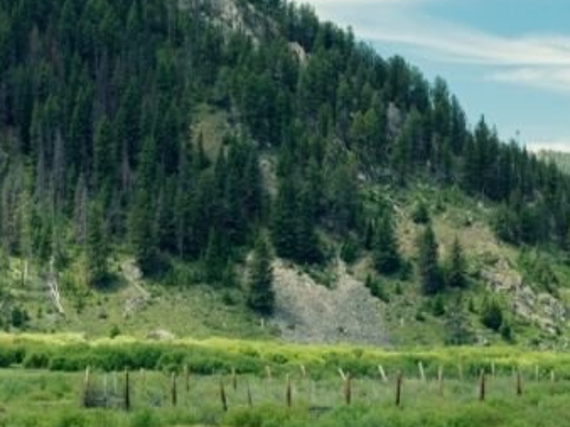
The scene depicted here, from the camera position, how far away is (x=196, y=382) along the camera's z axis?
75906 mm

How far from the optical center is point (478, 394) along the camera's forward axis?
2942 inches

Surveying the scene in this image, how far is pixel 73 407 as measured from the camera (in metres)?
62.5

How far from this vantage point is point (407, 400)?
2576 inches

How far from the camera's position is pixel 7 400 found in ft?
221

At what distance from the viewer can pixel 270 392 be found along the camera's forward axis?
71.7m

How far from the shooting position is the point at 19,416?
60991 millimetres

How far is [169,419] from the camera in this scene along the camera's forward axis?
59261 millimetres
